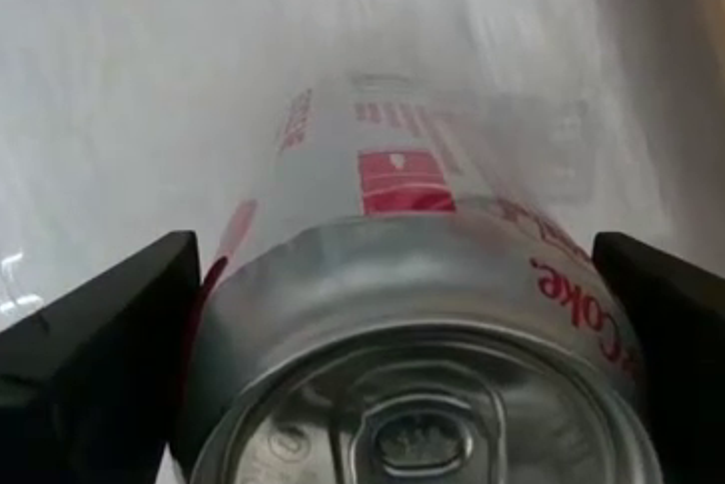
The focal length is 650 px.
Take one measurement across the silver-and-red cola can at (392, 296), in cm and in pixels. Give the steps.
Real size ≈ 5.0 cm
Endpoints: (208, 296), (610, 296)
Size in the image = 610 - 208 = 402 px
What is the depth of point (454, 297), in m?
0.069
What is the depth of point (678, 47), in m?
0.180
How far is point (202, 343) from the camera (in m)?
0.080
